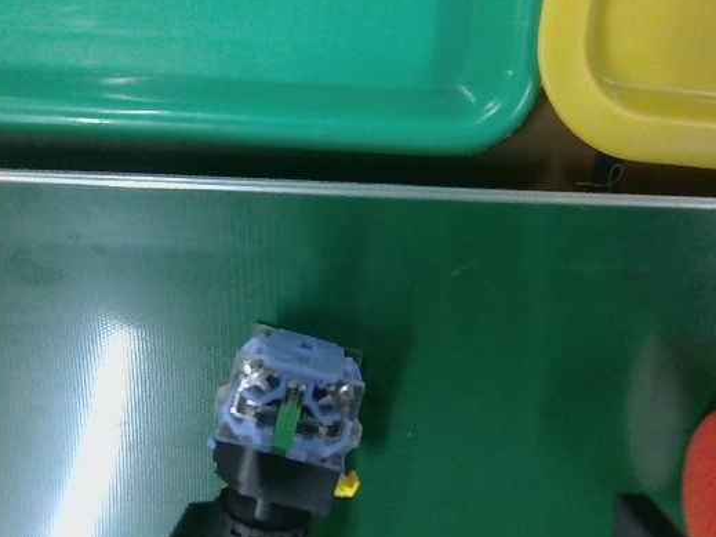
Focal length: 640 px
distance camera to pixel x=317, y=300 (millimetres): 174
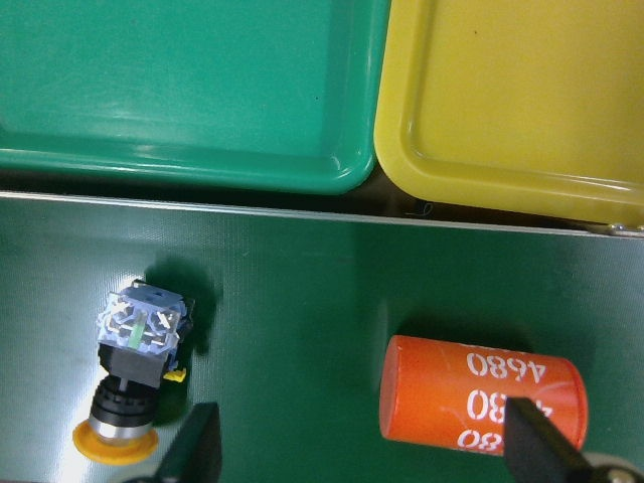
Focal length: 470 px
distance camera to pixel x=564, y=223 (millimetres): 264
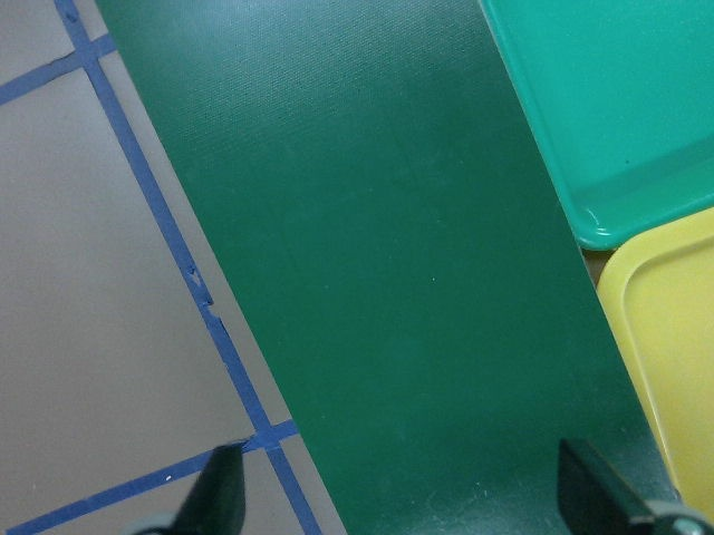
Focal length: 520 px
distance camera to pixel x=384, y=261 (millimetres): 229
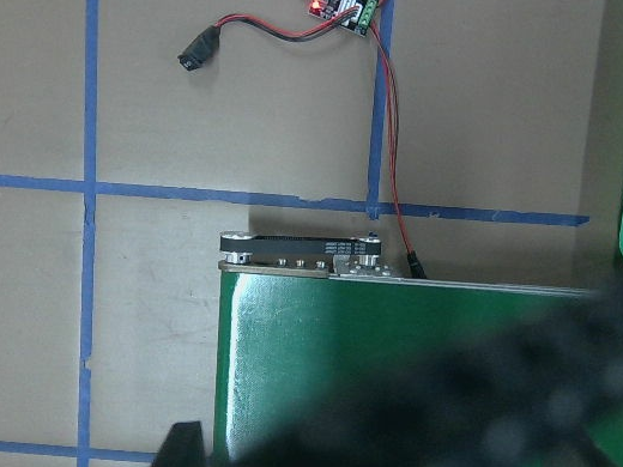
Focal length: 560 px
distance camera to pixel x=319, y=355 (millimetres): 414
